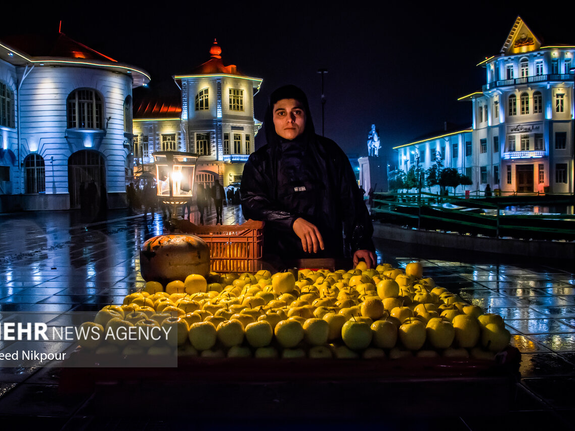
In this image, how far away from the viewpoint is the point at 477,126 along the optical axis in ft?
199

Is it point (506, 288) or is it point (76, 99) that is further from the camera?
point (76, 99)

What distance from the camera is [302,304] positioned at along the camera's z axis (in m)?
2.98

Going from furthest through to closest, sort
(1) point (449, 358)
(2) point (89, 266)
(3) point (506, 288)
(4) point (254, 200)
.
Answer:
(2) point (89, 266), (3) point (506, 288), (4) point (254, 200), (1) point (449, 358)

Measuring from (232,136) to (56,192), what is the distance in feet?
67.8

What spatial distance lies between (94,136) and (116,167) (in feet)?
8.10

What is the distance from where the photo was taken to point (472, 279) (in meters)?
8.16

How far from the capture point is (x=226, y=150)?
164 ft

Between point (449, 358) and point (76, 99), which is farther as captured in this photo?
point (76, 99)

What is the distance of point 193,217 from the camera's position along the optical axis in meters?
23.9

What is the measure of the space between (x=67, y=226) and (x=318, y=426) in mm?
19568

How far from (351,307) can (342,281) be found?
74 centimetres

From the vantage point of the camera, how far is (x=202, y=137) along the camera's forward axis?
50.4 metres

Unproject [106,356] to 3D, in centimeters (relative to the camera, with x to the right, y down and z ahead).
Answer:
(-82, 64, 239)

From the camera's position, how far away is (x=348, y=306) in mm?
2957

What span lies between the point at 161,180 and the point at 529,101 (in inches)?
2176

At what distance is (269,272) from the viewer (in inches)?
161

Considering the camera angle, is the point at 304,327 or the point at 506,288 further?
the point at 506,288

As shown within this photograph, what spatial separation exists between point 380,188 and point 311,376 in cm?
5025

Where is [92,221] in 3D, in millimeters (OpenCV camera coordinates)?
(-8445, 263, 22753)

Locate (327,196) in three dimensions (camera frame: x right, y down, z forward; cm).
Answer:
(34, -16, 451)

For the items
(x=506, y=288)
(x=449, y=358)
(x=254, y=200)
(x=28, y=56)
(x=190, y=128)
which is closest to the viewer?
(x=449, y=358)

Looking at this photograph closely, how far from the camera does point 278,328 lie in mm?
2543
